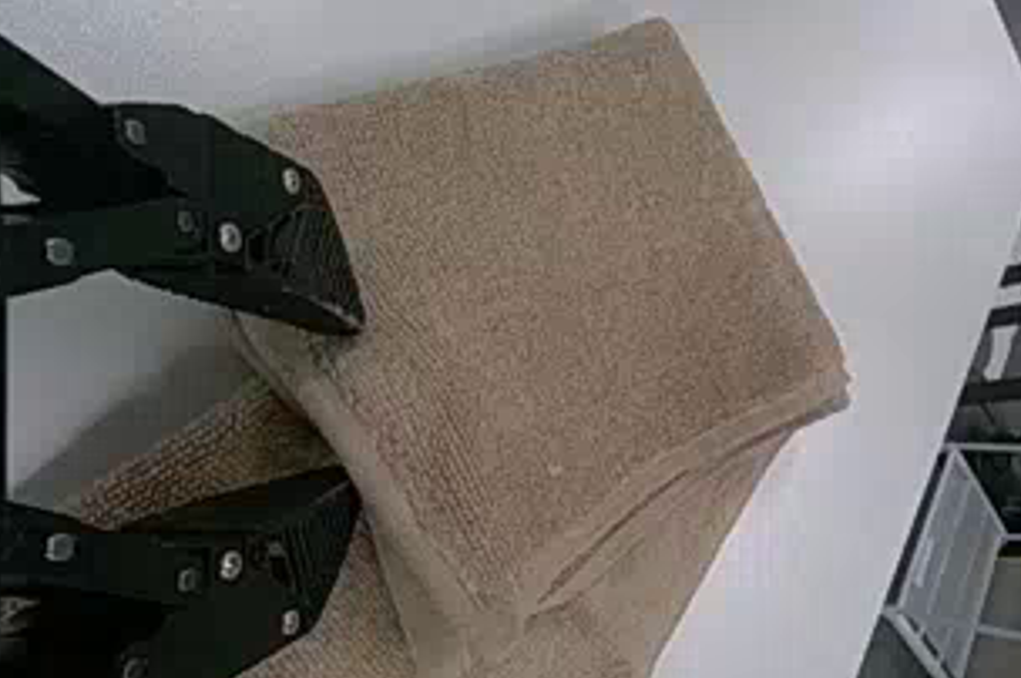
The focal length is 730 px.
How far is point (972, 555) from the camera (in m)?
2.001
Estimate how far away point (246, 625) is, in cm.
14.0
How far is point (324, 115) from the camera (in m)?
0.207
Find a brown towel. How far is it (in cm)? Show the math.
Pixel: (596, 344)
Opposite edges: (403, 88), (648, 535)
Span in the image = sqrt((648 - 403)**2 + (535 - 88)**2) = 510 px
Physical span ~ 16.5 cm
Depth = focal length * physical span / span in the image = 730 * 16.5 / 510 = 23.6 cm
